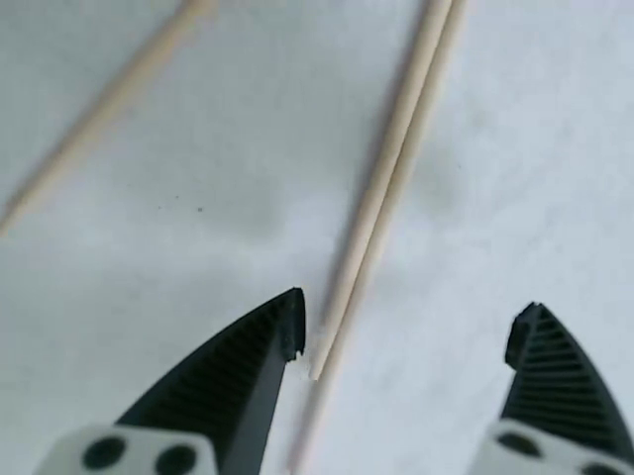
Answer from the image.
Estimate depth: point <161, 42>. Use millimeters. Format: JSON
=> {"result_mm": 144}
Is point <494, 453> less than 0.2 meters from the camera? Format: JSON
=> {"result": true}
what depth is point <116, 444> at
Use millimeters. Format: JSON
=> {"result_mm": 76}
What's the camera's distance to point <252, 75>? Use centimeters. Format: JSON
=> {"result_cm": 15.0}
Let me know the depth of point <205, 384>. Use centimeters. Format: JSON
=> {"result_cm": 9.4}
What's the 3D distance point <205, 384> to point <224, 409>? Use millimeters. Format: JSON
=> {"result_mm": 8}
